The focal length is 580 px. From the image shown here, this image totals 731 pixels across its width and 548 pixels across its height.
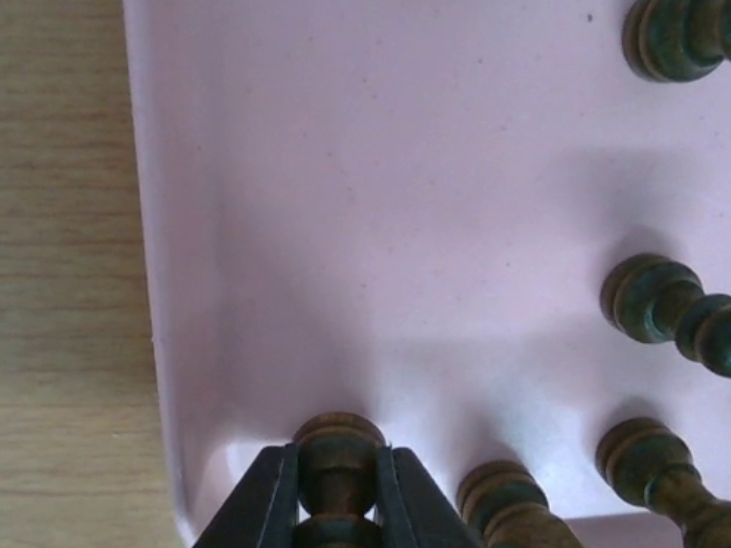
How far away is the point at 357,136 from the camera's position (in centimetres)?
9.1

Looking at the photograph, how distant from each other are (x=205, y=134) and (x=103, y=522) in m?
0.075

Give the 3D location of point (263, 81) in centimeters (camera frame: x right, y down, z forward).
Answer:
(-1.6, -2.9, 8.7)

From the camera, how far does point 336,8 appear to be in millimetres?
86

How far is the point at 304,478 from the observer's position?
0.090 metres

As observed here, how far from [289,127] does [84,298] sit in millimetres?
44

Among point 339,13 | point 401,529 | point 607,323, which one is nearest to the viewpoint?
point 401,529

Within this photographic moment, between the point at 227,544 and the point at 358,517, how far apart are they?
0.98 inches

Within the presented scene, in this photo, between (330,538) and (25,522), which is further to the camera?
(25,522)

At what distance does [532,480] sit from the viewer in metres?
0.112

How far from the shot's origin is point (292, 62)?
8.7 cm

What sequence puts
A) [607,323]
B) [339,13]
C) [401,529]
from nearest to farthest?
[401,529] → [339,13] → [607,323]

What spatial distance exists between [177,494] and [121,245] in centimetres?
4.1

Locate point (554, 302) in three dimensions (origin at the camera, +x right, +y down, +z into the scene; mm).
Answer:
(34, 5, 106)

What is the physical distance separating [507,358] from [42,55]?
0.301 feet

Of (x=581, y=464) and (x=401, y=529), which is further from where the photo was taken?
(x=581, y=464)

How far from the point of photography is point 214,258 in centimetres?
9.2

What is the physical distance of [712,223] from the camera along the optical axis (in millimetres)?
107

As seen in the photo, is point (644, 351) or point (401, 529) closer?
point (401, 529)

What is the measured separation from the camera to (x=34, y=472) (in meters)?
0.100

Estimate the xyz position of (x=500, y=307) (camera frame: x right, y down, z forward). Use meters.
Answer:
(0.024, 0.006, 0.104)

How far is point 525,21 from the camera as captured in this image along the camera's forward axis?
0.091 m
